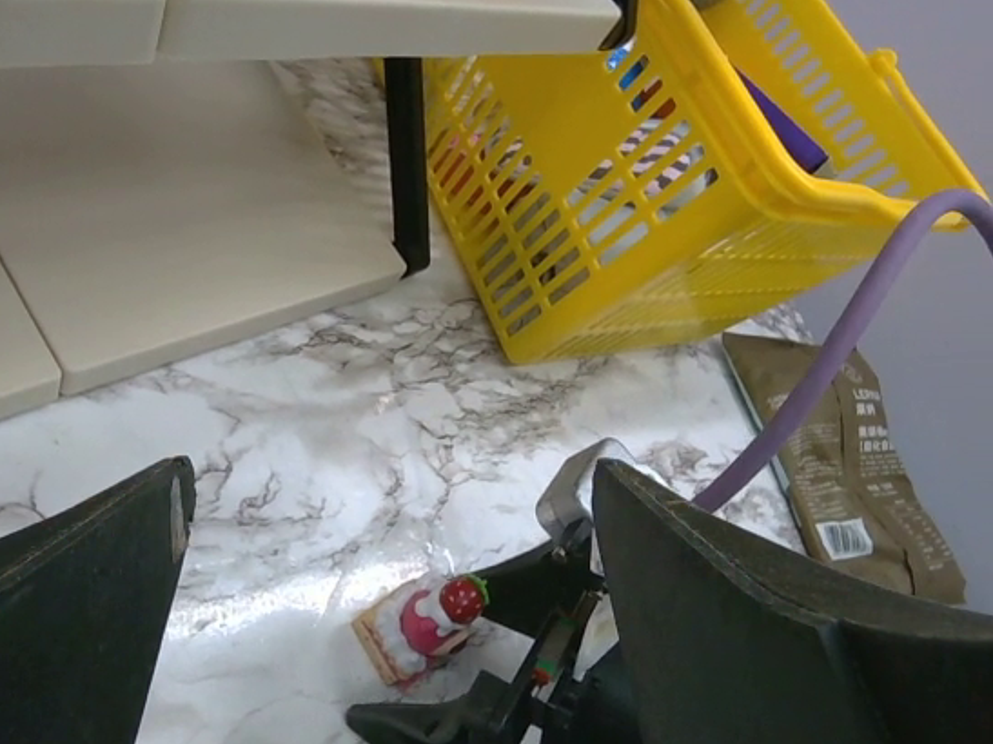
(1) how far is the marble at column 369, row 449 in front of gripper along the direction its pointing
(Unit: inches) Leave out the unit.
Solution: 6.5
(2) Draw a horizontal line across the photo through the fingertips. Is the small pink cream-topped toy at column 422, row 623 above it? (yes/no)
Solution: no
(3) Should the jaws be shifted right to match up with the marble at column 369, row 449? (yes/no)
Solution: no
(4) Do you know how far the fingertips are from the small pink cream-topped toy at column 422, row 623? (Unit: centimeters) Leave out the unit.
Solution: 21.6
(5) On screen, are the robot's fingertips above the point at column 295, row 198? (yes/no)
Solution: no
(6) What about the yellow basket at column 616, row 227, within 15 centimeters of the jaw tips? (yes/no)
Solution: no
